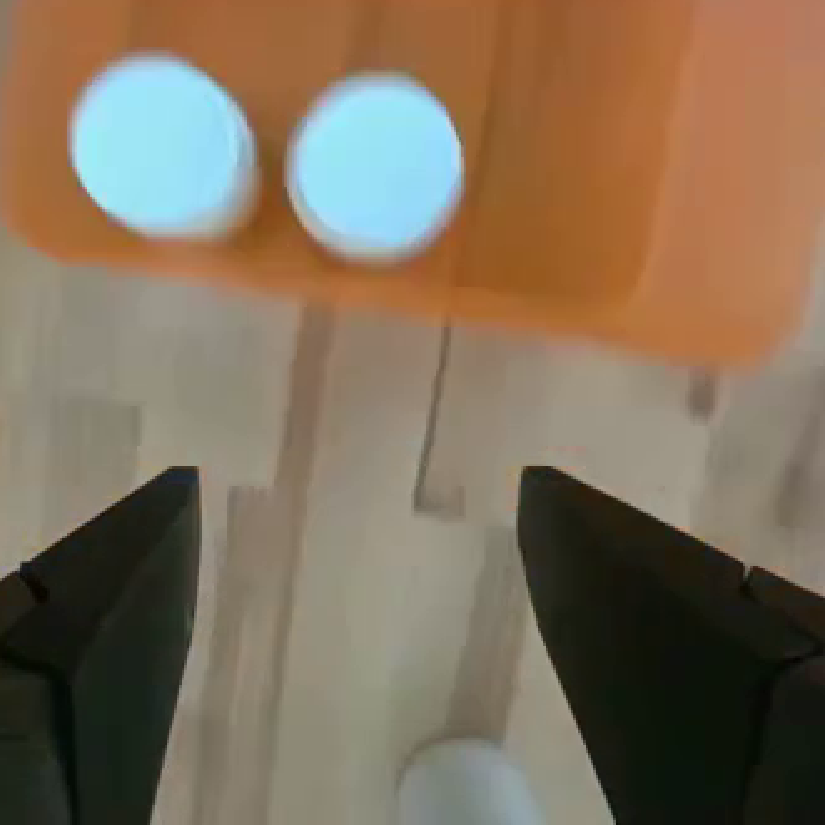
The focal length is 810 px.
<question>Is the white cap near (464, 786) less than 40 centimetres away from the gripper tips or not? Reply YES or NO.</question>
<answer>YES</answer>
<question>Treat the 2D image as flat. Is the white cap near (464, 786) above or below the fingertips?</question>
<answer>below</answer>
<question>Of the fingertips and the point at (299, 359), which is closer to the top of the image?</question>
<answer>the point at (299, 359)</answer>
